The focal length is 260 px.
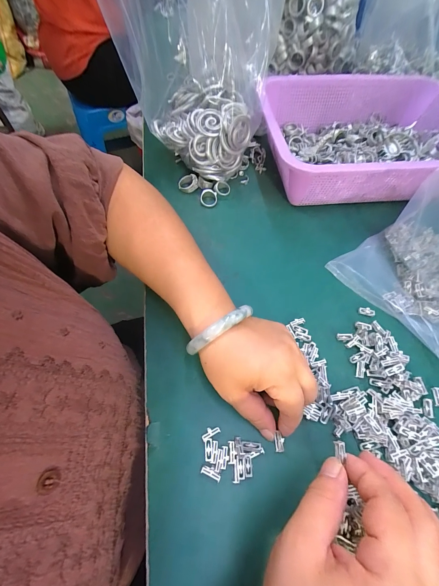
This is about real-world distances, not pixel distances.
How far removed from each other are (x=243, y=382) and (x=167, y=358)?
9.4 cm

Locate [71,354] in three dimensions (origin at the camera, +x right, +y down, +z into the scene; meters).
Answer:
(-0.111, 0.046, 0.195)

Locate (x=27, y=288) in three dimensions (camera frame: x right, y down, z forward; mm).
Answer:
(-139, -4, 188)

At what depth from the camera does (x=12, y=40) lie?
1711 mm

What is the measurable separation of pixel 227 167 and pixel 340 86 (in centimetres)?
23.1

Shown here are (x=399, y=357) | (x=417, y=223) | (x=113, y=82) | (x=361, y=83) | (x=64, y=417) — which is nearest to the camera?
(x=64, y=417)

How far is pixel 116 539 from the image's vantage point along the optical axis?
190mm

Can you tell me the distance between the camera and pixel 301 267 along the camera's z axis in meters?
0.320

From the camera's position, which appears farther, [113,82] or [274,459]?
[113,82]

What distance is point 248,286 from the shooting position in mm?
310

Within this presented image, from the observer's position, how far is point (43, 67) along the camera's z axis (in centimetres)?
176.4

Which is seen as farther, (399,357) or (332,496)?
(399,357)

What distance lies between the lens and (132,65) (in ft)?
0.952

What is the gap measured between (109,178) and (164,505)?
0.940 ft

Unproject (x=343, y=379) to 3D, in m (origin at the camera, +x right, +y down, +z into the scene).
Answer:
(0.121, 0.084, 0.252)

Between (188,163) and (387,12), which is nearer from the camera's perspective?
(188,163)

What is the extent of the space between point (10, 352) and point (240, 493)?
19.6 centimetres

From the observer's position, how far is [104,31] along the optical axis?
68.6 cm

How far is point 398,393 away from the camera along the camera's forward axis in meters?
0.241

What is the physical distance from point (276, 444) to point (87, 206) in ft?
0.868

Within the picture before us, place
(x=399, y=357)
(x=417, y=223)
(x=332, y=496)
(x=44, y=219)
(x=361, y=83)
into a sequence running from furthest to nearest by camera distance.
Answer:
(x=361, y=83), (x=417, y=223), (x=399, y=357), (x=44, y=219), (x=332, y=496)

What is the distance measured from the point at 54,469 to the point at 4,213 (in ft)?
0.583

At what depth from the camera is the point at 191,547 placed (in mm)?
190
